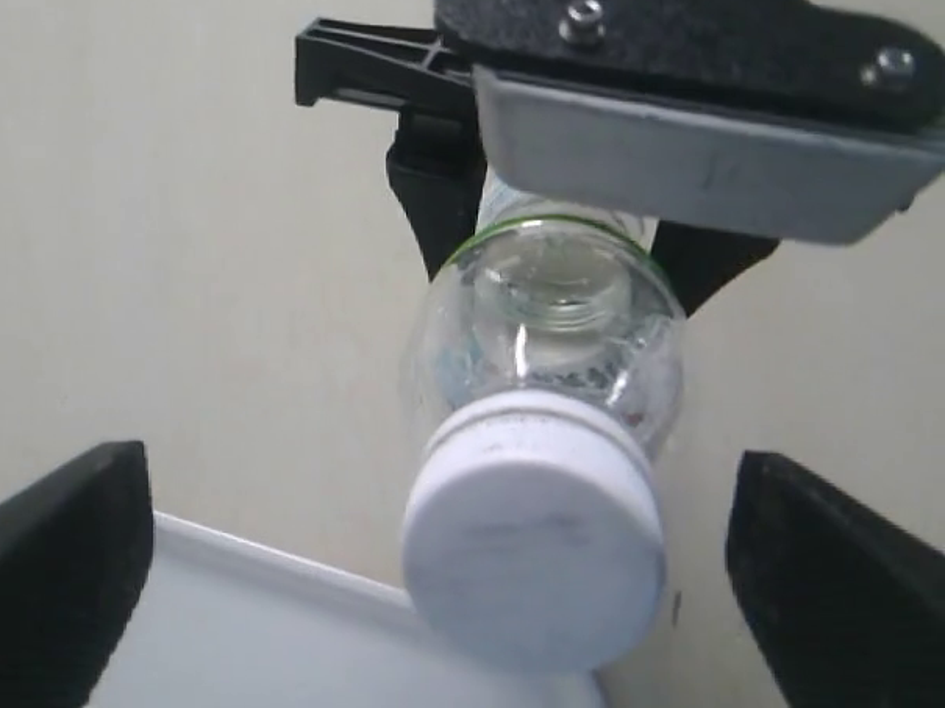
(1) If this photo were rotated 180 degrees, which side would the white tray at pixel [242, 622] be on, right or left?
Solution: right
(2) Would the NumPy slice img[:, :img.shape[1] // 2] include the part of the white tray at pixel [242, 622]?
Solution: yes
